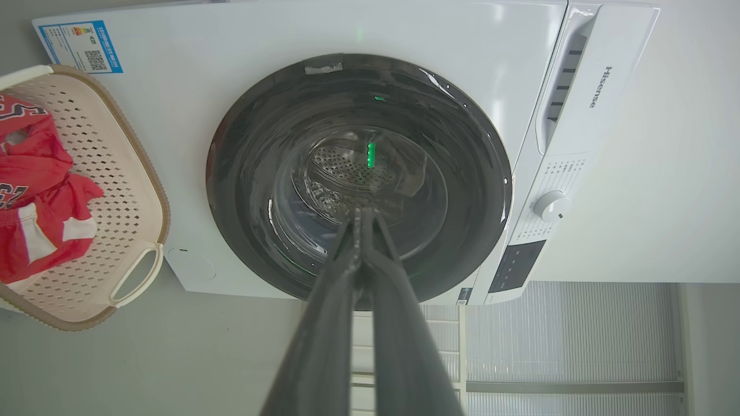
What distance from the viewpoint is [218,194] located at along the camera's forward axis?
18.54 inches

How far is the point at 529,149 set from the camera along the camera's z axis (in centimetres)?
44.1

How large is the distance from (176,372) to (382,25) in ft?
3.092

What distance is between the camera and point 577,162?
462mm

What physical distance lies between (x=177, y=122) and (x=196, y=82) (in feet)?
0.270

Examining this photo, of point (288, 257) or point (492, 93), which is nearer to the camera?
point (492, 93)

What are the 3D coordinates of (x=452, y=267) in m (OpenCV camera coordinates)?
(0.156, 0.130, 0.532)

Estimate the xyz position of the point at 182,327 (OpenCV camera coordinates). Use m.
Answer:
(-0.515, 0.355, 0.762)

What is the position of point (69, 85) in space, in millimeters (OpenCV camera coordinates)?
(-396, -149, 349)

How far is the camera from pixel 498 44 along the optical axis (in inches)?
13.97

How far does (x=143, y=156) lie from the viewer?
451 millimetres

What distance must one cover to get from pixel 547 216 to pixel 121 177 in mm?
750

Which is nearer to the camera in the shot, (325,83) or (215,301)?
(325,83)

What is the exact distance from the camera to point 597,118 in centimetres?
41.8

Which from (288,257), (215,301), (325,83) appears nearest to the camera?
(325,83)

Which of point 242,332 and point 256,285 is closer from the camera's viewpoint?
point 256,285

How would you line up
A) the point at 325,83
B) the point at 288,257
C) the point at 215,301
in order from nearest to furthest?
the point at 325,83 → the point at 288,257 → the point at 215,301

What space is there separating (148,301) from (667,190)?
1155 millimetres

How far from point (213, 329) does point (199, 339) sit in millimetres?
70

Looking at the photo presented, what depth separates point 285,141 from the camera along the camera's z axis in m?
0.435

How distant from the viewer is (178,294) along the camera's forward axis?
744mm

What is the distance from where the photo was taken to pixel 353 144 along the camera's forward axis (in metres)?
0.465

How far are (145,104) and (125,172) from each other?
121 millimetres
